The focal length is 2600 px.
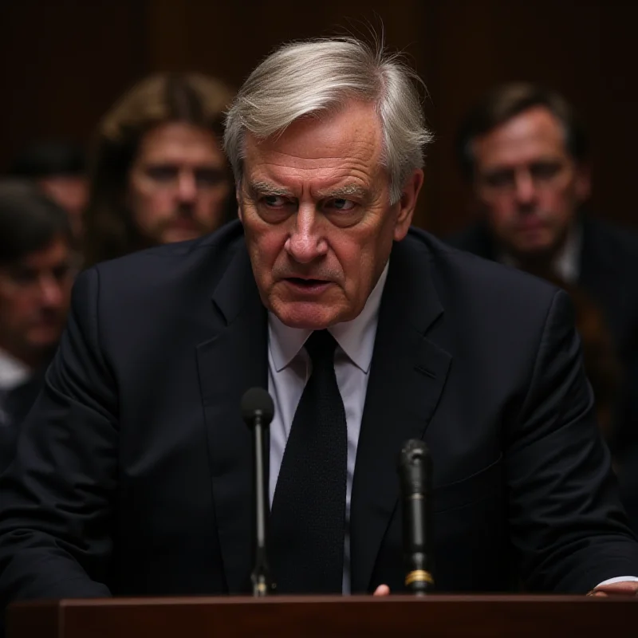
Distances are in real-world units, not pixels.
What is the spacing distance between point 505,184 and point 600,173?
307 centimetres

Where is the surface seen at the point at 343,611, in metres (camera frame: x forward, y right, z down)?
(3.29, 0.03, 0.37)

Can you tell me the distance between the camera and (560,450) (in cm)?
478

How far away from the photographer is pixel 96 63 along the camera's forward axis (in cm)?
1161

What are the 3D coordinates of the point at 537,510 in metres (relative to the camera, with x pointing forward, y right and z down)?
(4.77, 0.40, 0.35)

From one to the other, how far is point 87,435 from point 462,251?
3.60ft

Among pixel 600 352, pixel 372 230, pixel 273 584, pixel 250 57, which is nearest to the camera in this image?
pixel 273 584

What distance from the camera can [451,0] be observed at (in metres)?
11.2

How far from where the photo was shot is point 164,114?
24.6 feet

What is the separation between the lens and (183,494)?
4.72m

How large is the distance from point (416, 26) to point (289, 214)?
6.58 m

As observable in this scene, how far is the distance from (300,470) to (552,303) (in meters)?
0.70

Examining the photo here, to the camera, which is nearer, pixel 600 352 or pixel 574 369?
pixel 574 369

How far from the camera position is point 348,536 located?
4.70 m

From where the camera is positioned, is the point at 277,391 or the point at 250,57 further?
the point at 250,57

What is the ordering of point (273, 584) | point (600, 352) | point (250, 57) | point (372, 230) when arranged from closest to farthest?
point (273, 584), point (372, 230), point (600, 352), point (250, 57)

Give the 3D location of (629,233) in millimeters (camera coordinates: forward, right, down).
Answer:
(9422, 1128, -311)

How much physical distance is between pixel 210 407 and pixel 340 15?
654 centimetres

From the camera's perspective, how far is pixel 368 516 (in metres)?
4.64

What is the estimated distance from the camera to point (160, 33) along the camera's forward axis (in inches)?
441

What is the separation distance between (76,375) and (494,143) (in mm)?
4101

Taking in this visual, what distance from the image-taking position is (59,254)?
25.3 ft
